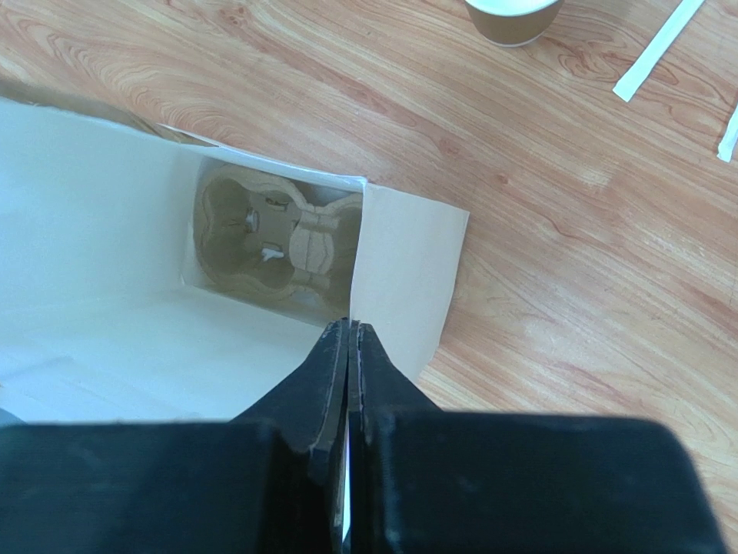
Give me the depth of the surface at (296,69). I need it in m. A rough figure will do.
0.43 m.
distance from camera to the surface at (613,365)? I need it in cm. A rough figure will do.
38 cm.
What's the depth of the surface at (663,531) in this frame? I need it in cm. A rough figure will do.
3 cm.
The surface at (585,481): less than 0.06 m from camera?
Yep.
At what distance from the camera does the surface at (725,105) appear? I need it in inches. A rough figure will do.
14 in.
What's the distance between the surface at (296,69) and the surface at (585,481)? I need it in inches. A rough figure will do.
18 in.
